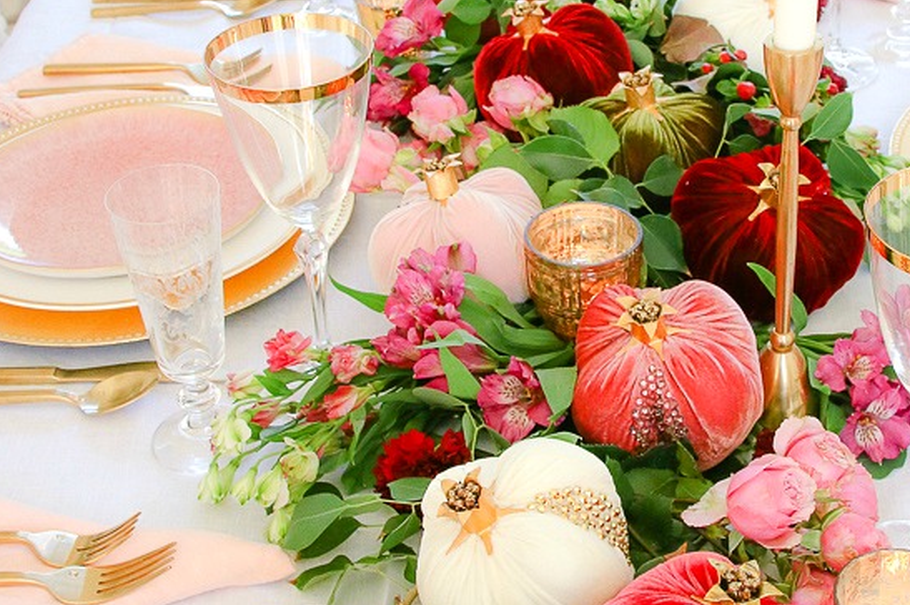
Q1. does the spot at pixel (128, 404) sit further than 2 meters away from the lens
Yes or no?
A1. No.

